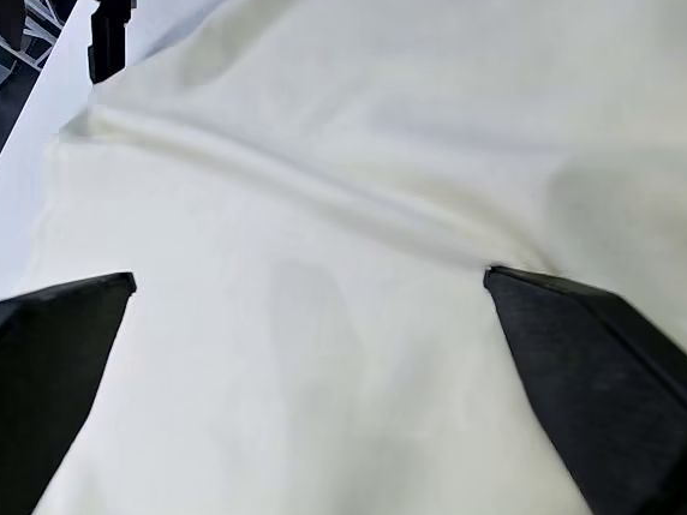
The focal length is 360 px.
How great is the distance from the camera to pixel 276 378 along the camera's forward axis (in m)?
0.137

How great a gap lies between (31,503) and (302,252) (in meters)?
0.100

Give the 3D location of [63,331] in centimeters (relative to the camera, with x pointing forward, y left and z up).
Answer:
(7.2, 5.6, -1.5)

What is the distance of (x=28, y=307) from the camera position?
0.211 feet

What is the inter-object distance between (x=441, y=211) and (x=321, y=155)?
65 millimetres

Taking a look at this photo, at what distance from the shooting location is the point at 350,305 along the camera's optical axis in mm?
123

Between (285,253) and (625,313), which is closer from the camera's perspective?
(625,313)

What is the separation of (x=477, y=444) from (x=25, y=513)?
96 mm

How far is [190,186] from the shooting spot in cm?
19.5

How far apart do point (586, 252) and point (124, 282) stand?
0.122m

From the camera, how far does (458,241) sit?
0.108 metres

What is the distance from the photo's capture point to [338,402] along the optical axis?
0.117m

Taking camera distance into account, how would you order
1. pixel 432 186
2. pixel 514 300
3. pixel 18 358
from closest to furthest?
pixel 18 358 < pixel 514 300 < pixel 432 186

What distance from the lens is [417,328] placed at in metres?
0.109

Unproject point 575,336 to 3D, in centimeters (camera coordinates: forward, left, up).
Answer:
(6.6, -4.2, -1.4)

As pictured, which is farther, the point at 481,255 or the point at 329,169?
the point at 329,169

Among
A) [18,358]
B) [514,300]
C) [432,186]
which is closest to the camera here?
[18,358]

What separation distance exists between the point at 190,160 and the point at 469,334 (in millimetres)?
170

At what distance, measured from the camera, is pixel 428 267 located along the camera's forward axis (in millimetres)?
113

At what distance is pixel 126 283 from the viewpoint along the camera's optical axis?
0.097 metres

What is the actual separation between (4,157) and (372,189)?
516 millimetres

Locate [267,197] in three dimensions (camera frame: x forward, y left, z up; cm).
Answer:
(15.8, 3.3, 2.6)
